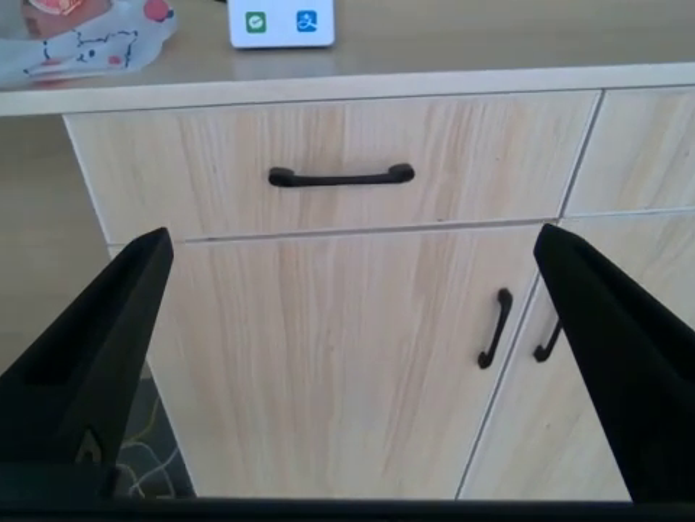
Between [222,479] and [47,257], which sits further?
[47,257]

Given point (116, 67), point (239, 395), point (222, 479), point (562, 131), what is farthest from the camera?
point (222, 479)

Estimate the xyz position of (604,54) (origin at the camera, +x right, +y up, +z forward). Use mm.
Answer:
(239, 193, 454)

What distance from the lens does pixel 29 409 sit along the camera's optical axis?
0.07 meters

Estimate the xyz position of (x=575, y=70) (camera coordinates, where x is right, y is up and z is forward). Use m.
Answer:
(0.197, 0.165, 0.421)

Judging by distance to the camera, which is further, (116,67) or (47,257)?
(47,257)

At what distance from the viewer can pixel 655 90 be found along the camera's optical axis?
0.45 meters

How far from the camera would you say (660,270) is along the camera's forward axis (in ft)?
2.05

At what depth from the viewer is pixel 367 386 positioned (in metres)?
0.66

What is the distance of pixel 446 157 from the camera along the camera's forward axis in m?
0.45

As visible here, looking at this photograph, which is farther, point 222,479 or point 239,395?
point 222,479

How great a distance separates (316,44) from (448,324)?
0.36 metres

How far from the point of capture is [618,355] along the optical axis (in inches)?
3.60

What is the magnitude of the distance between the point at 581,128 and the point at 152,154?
39.3 cm

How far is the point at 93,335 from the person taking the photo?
0.08 m

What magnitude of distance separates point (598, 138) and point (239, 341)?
436mm

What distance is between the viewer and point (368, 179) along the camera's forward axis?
0.43 metres

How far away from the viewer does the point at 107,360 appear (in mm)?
80

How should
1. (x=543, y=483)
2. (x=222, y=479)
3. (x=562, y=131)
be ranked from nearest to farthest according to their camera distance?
(x=562, y=131)
(x=222, y=479)
(x=543, y=483)

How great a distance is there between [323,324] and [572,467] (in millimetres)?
636

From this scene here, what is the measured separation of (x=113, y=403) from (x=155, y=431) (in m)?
1.17

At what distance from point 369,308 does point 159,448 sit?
799 mm

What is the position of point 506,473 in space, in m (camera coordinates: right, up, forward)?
(0.284, -0.383, 0.869)
